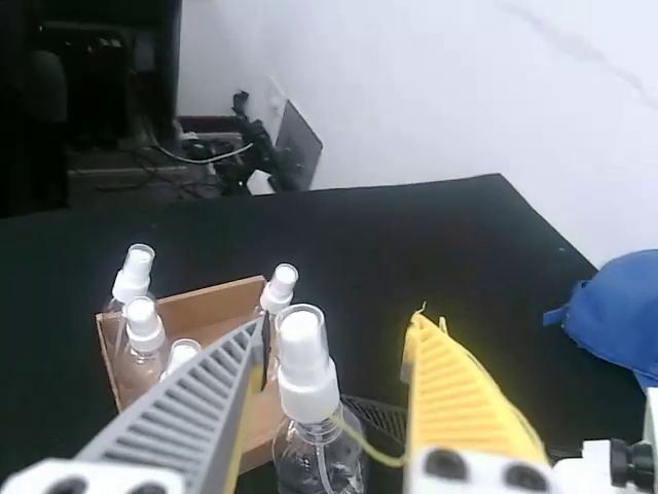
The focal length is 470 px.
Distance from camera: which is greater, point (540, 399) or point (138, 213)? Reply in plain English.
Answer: Of the pair point (540, 399) and point (138, 213), the one farther out is point (138, 213).
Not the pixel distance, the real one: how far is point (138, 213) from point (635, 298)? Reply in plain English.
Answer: From point (138, 213) to point (635, 298) it is 23.7 inches.
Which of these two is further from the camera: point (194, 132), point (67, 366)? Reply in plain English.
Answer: In this photo, of point (194, 132) and point (67, 366), the more distant one is point (194, 132).
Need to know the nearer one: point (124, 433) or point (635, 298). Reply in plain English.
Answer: When point (124, 433) and point (635, 298) are compared by distance to the camera, the closer is point (124, 433).
